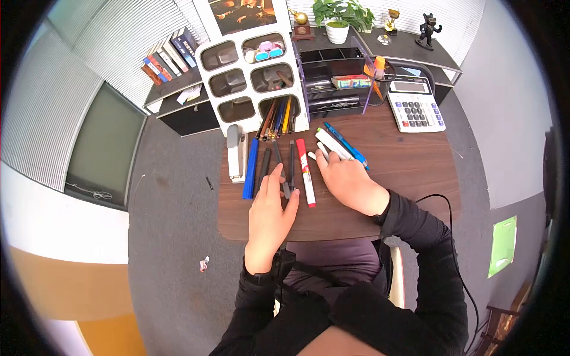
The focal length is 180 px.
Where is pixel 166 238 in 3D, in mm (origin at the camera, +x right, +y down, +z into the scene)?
(-921, 537, 1225)

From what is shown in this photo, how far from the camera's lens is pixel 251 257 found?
0.273 meters

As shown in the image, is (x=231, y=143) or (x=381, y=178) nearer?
(x=381, y=178)

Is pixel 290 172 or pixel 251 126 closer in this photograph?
pixel 290 172

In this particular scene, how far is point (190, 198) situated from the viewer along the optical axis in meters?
1.260

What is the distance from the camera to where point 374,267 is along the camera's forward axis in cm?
42.2

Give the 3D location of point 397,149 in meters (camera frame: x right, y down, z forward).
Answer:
(0.262, -0.052, 0.338)

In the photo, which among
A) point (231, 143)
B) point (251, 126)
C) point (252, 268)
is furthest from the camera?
point (251, 126)

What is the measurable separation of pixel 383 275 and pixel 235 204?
0.480 meters

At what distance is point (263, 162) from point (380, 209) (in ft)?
0.832

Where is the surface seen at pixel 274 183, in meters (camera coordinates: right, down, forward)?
(-0.007, 0.017, 0.298)

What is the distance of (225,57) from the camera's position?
391 mm

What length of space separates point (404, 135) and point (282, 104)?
0.296 meters

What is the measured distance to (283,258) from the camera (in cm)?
29.8

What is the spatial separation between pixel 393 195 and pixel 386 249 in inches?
17.64

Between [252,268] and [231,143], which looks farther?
[231,143]

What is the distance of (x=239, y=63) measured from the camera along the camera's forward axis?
0.305 m

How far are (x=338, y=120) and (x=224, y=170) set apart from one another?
28.6 cm

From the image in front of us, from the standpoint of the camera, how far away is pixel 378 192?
0.250 meters

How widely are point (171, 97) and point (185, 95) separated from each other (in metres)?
0.139

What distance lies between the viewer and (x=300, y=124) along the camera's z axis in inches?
14.67

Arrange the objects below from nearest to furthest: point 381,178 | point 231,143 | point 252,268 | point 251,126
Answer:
point 252,268, point 381,178, point 231,143, point 251,126

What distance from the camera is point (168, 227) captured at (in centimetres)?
124.7
